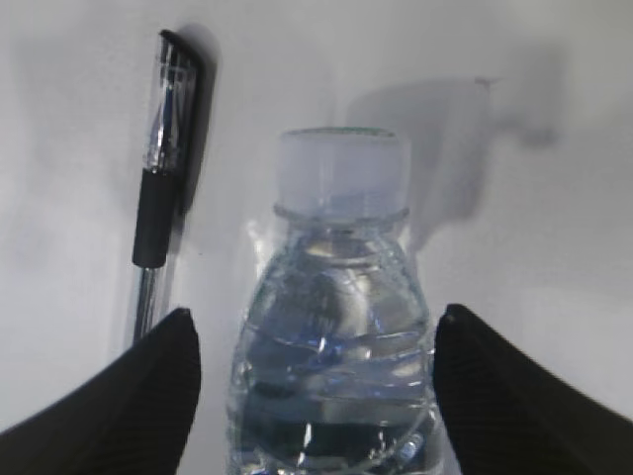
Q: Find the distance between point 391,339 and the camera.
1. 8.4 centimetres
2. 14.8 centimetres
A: 2
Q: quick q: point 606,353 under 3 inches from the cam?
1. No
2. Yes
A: 1
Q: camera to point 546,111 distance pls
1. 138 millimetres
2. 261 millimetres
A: 1
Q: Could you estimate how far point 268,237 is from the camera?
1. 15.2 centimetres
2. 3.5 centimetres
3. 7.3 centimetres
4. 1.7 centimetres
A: 1
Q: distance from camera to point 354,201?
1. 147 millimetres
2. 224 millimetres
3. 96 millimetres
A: 1
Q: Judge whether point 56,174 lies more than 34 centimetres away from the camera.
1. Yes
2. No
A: 2
